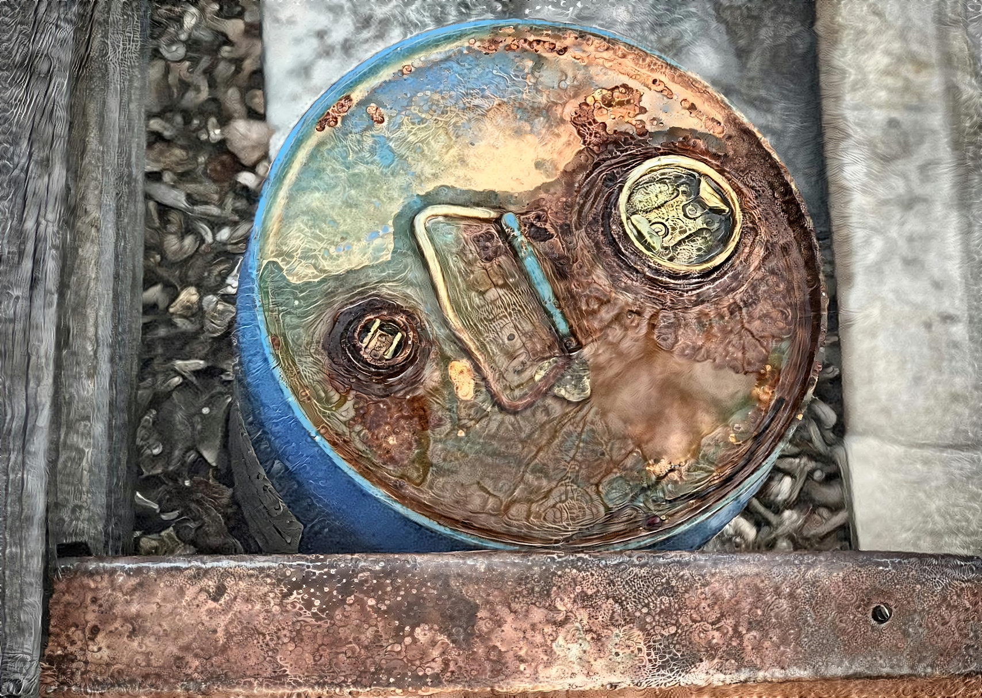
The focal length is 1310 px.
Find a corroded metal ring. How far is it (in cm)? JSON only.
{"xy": [681, 213], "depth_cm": 67.1}
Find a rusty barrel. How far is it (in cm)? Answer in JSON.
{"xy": [522, 300], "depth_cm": 67.2}
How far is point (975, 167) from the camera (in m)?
0.83
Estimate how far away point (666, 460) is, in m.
0.67
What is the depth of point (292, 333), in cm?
65.5
